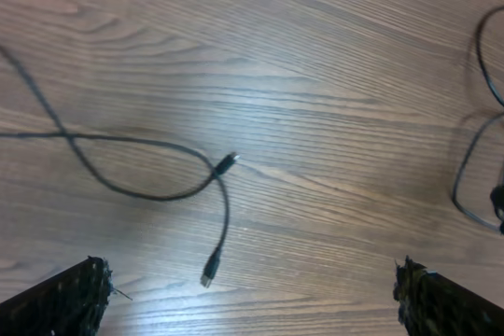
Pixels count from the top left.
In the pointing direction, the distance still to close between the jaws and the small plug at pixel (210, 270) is 0.211 m.
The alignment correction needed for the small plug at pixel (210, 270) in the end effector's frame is 0.058 m to the left and 0.206 m down.
